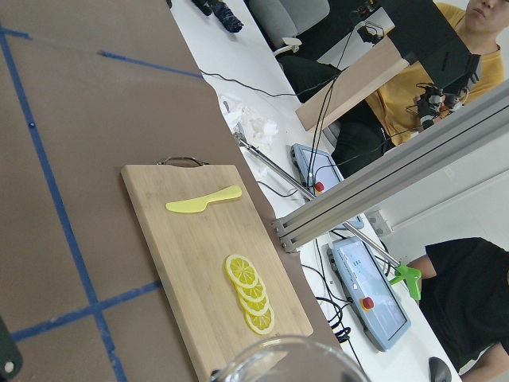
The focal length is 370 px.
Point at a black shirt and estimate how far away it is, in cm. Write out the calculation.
Location: (464, 305)
Endpoints: (464, 239), (464, 364)
Size in the image = 364 − 239 = 125 px
True size ≈ 49.1 cm
Distance from the camera = focal length × true size ÷ size in the image = 370 × 49.1 ÷ 125 = 145.3 cm
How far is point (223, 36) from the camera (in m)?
1.264
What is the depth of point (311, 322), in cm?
65.0
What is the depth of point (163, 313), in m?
0.461
